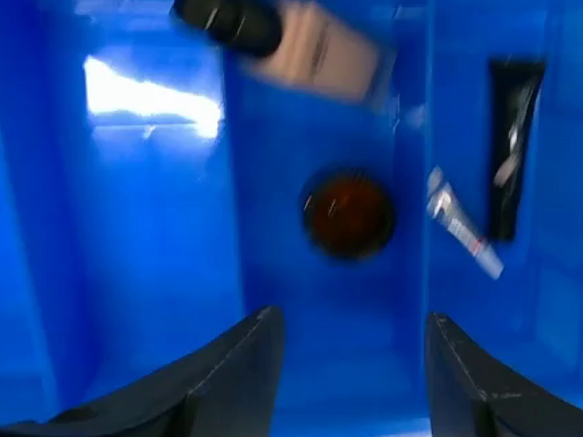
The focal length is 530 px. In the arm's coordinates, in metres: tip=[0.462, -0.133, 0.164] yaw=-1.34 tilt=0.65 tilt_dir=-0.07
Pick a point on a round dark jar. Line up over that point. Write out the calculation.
Round dark jar: pixel (348, 212)
Spot straight below the gripper: (309, 238)
Offset right in the image ≈ 0.018 m
Offset up in the image ≈ 0.012 m
Image right, in the arm's axes = (cos(yaw), sin(yaw)) = (cos(-1.34), sin(-1.34)) = (0.229, -0.973)
Image up, in the arm's axes = (-sin(yaw), cos(yaw)) = (0.973, 0.229)
Move = offset right × image right + offset up × image up = 0.018 × (0.229, -0.973) + 0.012 × (0.973, 0.229) = (0.016, -0.015) m
Target = tip + move = (0.462, -0.133) + (0.016, -0.015) = (0.478, -0.148) m
Distance to move = √(0.016² + (-0.015)²) = 0.022 m
Lined up already (within 0.02 m)? 0.022 ≥ 0.02, so no
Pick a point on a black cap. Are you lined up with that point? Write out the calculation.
Black cap: pixel (244, 23)
Spot straight below the gripper: (309, 238)
Offset right in the image ≈ -0.025 m
Offset up in the image ≈ 0.087 m
Image right, in the arm's axes = (cos(yaw), sin(yaw)) = (cos(-1.34), sin(-1.34)) = (0.229, -0.973)
Image up, in the arm's axes = (-sin(yaw), cos(yaw)) = (0.973, 0.229)
Move = offset right × image right + offset up × image up = -0.025 × (0.229, -0.973) + 0.087 × (0.973, 0.229) = (0.079, 0.044) m
Target = tip + move = (0.462, -0.133) + (0.079, 0.044) = (0.541, -0.089) m
Distance to move = √(0.079² + 0.044²) = 0.090 m
Lined up (within 0.02 m)? 0.090 ≥ 0.02, so no
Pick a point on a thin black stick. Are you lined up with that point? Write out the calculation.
Thin black stick: pixel (510, 149)
Spot straight below the gripper: (309, 238)
Offset right in the image ≈ 0.107 m
Offset up in the image ≈ 0.040 m
Image right, in the arm's axes = (cos(yaw), sin(yaw)) = (cos(-1.34), sin(-1.34)) = (0.229, -0.973)
Image up, in the arm's axes = (-sin(yaw), cos(yaw)) = (0.973, 0.229)
Move = offset right × image right + offset up × image up = 0.107 × (0.229, -0.973) + 0.040 × (0.973, 0.229) = (0.063, -0.095) m
Target = tip + move = (0.462, -0.133) + (0.063, -0.095) = (0.525, -0.228) m
Distance to move = √(0.063² + (-0.095)²) = 0.114 m
Lined up (within 0.02 m)? 0.114 ≥ 0.02, so no
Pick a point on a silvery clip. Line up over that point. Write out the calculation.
Silvery clip: pixel (464, 224)
Spot straight below the gripper: (309, 238)
Offset right in the image ≈ 0.088 m
Offset up in the image ≈ -0.001 m
Image right, in the arm's axes = (cos(yaw), sin(yaw)) = (cos(-1.34), sin(-1.34)) = (0.229, -0.973)
Image up, in the arm's axes = (-sin(yaw), cos(yaw)) = (0.973, 0.229)
Move = offset right × image right + offset up × image up = 0.088 × (0.229, -0.973) + (-0.001) × (0.973, 0.229) = (0.019, -0.086) m
Target = tip + move = (0.462, -0.133) + (0.019, -0.086) = (0.481, -0.219) m
Distance to move = √(0.019² + (-0.086)²) = 0.088 m
Lined up already (within 0.02 m)? 0.088 ≥ 0.02, so no
